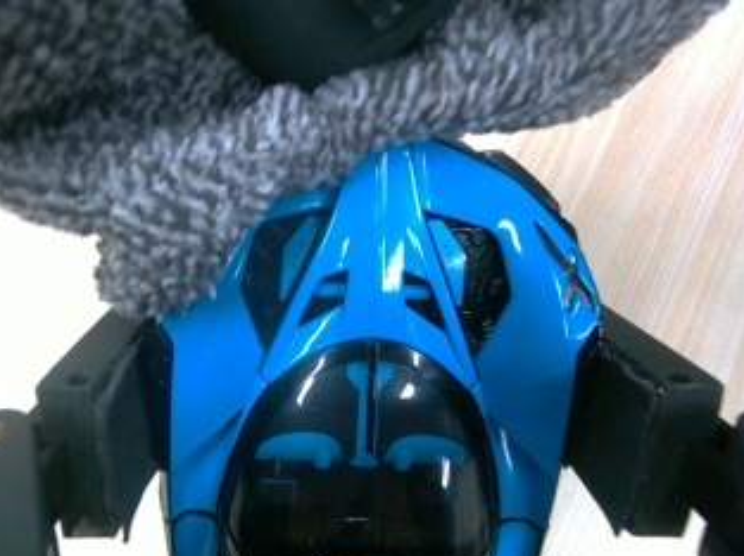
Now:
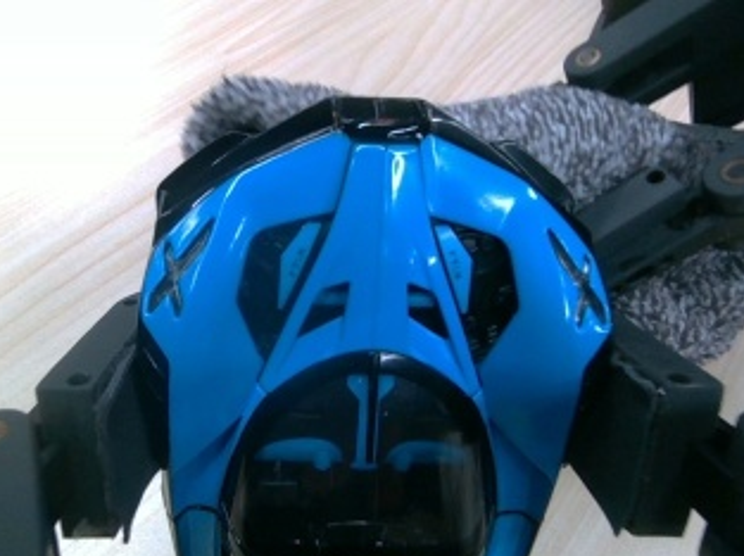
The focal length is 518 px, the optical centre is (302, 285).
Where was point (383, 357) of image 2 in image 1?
moved
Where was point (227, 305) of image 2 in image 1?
moved
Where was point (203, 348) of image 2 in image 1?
moved
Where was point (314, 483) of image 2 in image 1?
moved
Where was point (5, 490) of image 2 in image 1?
on the gripper
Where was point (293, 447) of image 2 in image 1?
moved
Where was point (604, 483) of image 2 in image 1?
on the gripper
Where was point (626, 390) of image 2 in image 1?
on the gripper
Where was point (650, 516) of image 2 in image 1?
on the gripper
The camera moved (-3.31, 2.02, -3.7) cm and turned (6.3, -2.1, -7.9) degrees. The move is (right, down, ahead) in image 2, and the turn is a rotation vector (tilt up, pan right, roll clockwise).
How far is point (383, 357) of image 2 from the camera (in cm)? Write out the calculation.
Match in image 1: it moved, so can't triangulate
Depth ≈ 6.6 cm
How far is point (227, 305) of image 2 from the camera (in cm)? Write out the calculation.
Match in image 1: it moved, so can't triangulate
Depth ≈ 6.8 cm
